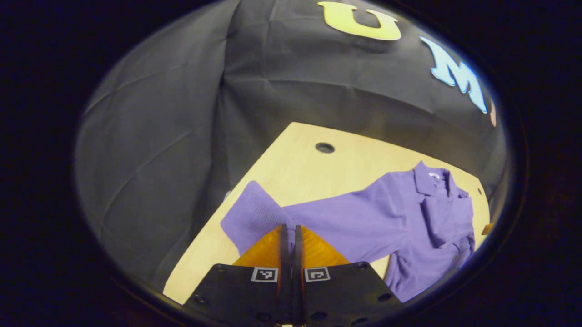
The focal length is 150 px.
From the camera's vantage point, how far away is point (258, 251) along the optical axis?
0.281 feet

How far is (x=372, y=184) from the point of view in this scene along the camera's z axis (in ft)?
0.876

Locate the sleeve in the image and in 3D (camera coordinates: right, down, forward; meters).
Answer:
(273, 217), at (-0.021, 0.067, 0.161)

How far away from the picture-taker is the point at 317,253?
0.274 feet

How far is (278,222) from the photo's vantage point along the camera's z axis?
155mm

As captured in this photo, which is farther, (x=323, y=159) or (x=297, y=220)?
(x=323, y=159)

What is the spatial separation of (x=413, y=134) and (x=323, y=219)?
21.14 inches

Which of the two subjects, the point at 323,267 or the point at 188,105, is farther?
the point at 188,105

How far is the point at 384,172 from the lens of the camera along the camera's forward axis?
1.113ft

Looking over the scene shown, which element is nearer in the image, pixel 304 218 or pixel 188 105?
pixel 304 218

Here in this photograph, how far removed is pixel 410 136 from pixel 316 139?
0.398 m

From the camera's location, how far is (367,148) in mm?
434

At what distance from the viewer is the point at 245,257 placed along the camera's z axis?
0.077m

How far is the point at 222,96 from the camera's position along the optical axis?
600 millimetres

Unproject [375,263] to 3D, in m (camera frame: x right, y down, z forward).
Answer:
(0.126, 0.164, 0.143)

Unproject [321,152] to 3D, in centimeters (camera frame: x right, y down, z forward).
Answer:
(8.4, -4.8, 39.9)

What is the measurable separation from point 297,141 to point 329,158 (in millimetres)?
122

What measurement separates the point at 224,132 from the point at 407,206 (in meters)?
0.866
